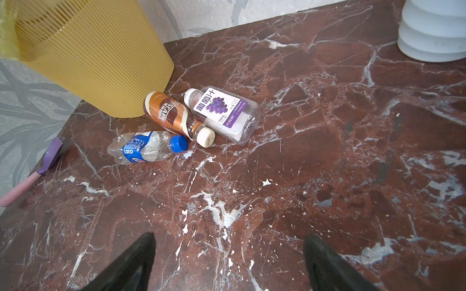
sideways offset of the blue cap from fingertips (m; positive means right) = -0.084
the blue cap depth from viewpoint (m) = 0.297
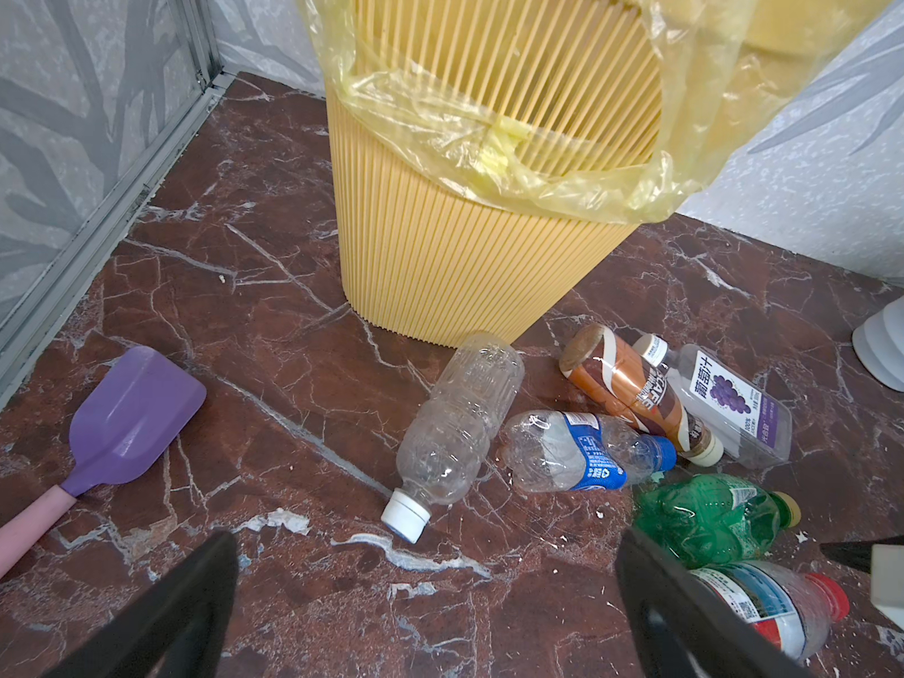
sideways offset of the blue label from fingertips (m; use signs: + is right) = +0.149
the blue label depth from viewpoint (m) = 0.308
